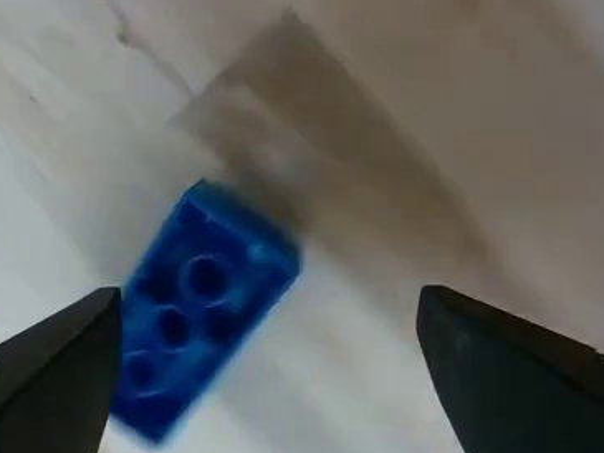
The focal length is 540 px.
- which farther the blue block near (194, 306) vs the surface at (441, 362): blue block near (194, 306)
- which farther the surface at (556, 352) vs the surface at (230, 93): surface at (230, 93)
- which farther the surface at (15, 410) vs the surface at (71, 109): surface at (71, 109)
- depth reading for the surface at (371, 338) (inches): 6.1
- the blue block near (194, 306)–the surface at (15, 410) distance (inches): 2.6
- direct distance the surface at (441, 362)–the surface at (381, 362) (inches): 2.2
